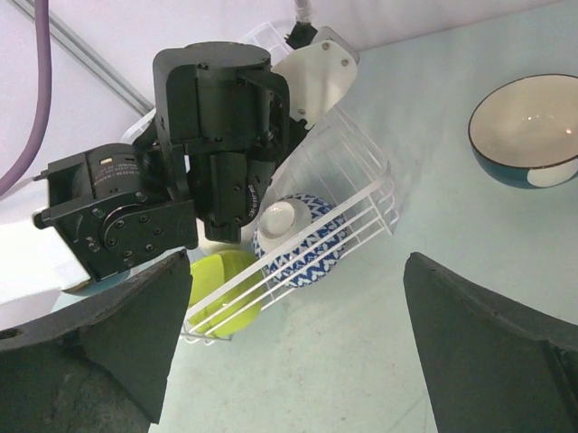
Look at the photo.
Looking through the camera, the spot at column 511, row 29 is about 0.494 m away.
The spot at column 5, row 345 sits 0.064 m from the camera.
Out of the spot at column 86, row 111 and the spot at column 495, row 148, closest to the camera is the spot at column 495, row 148.
